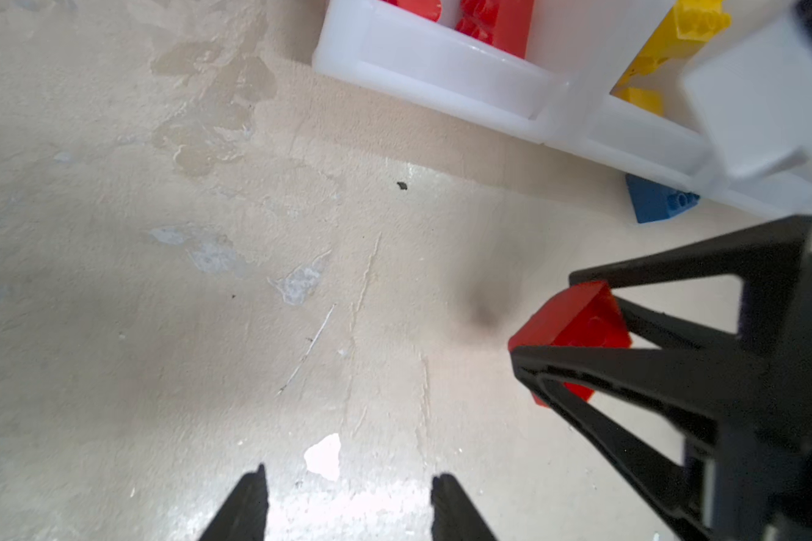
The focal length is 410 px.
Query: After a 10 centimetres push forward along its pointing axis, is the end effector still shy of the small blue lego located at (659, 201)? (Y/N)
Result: Y.
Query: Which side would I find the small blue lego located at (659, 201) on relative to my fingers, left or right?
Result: right
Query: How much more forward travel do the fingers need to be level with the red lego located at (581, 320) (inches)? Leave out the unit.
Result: 3.1
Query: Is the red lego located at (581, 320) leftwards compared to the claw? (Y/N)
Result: N.
